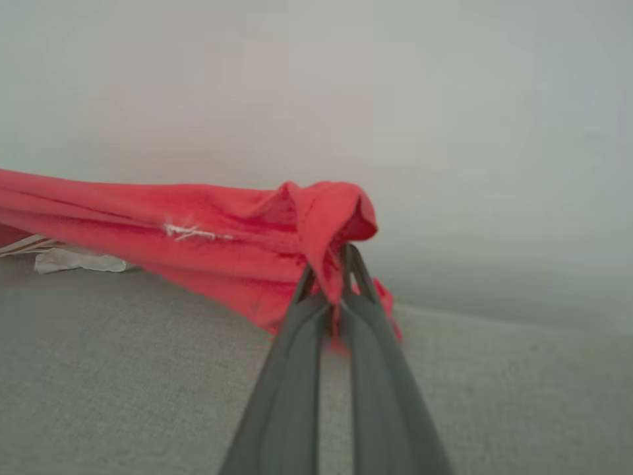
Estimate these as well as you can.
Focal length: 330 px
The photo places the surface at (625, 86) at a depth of 9 in.
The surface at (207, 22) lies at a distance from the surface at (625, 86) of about 14 in.
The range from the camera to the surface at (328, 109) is 12 in.
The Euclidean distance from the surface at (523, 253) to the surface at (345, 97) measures 11 in.
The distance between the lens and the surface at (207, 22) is 11 in.
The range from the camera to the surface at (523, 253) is 14 in.
